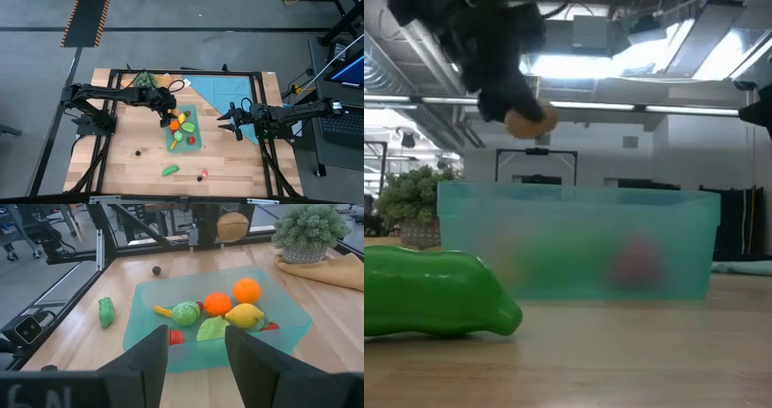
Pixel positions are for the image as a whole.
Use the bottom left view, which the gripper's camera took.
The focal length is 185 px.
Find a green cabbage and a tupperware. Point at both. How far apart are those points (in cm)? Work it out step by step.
Green cabbage: pixel (186, 314), depth ≈ 33.4 cm
Tupperware: pixel (153, 295), depth ≈ 39.5 cm
Offset across the image ≈ 7.8 cm
Depth offset = 39.5 − 33.4 = 6.1 cm
Distance = √(offset across the image² + depth offset²) = √(7.8² + 6.1²) = 9.9 cm
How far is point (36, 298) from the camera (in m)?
2.303
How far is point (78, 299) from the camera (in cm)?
49.3
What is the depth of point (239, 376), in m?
0.092
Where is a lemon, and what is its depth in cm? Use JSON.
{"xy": [244, 316], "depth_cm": 30.9}
